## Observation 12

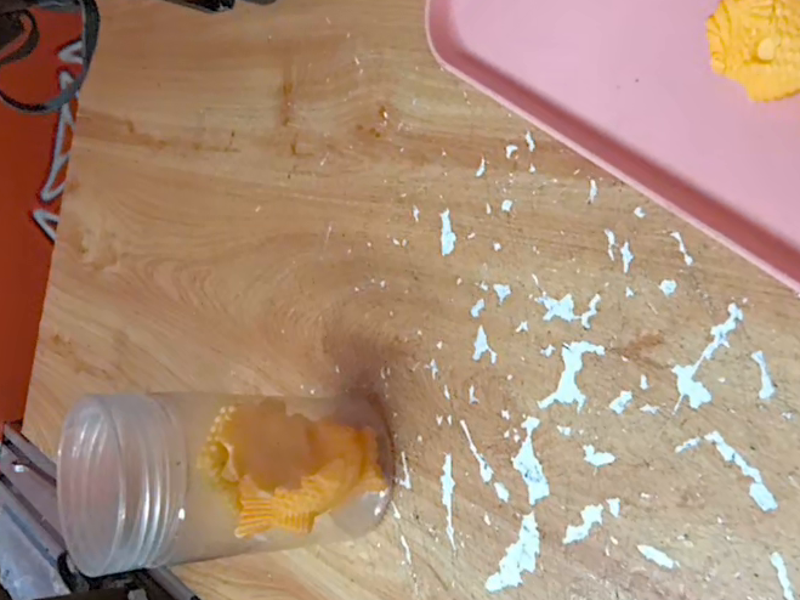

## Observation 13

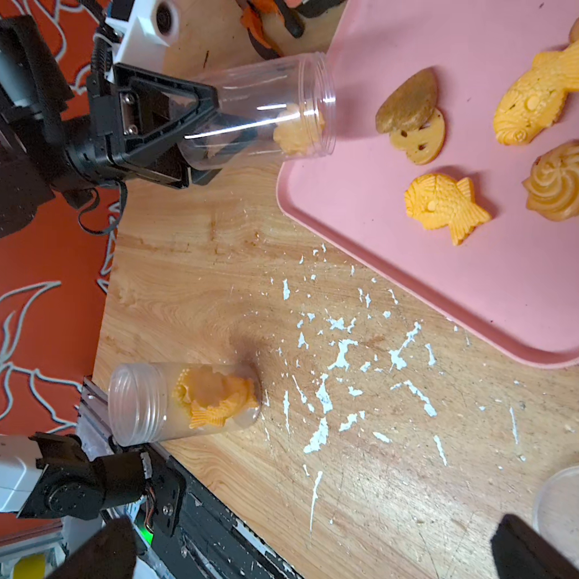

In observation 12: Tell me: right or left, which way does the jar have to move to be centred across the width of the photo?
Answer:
right
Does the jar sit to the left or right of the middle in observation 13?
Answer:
left
